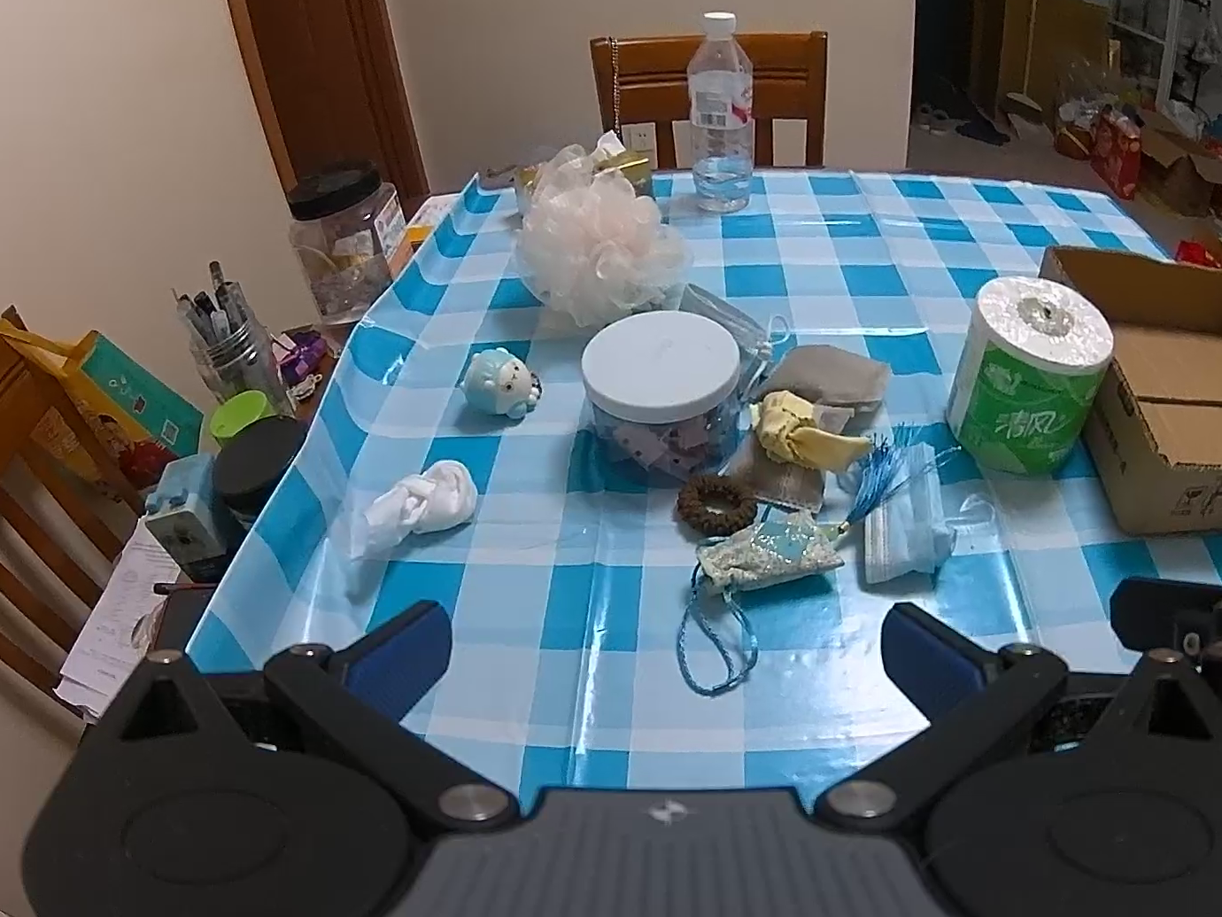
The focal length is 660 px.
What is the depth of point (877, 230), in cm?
65.2
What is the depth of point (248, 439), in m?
0.370
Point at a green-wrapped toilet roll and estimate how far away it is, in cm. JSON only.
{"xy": [1036, 357], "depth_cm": 34.2}
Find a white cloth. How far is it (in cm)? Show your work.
Pixel: (436, 501)
Endpoints: (396, 482), (417, 532)
Size in pixels = sqrt((417 - 396)^2 + (532 - 482)^2) = 54 px
Actual size: about 3.4 cm
Depth = focal length * actual size / size in pixels = 660 * 3.4 / 54 = 41.6 cm
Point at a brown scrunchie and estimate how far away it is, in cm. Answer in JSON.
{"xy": [716, 505], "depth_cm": 40.8}
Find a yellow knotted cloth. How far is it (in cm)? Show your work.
Pixel: (785, 421)
Endpoints: (754, 406), (848, 466)
Size in pixels = sqrt((848 - 754)^2 + (466 - 406)^2) = 112 px
Actual size: about 7.0 cm
Depth = focal length * actual size / size in pixels = 660 * 7.0 / 112 = 41.2 cm
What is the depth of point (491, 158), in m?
2.197
